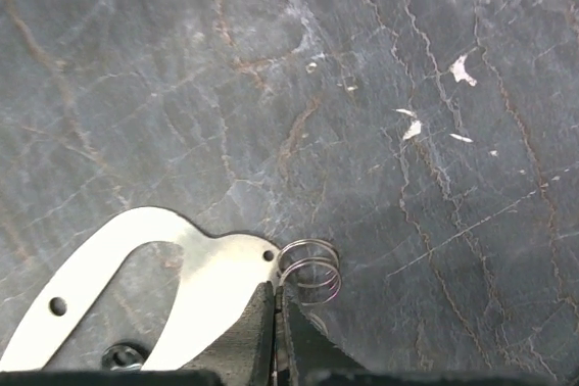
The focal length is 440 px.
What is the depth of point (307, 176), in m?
0.163
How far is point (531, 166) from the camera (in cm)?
15.8
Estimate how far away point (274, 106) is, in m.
0.158
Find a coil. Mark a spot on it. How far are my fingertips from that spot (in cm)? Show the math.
Where the fingertips would meet: at (275, 291), depth ≈ 15.0 cm
Coil: at (307, 255), depth ≈ 17.0 cm
Forward = object depth - fingertip depth = 17.0 - 15.0 = 2.0 cm
Right of the fingertips ≈ 1.2 cm
Down from the fingertips ≈ -1.1 cm
Total distance = √(forward² + right² + down²) = √(2.0² + 1.2² + (-1.1)²) = 2.6 cm
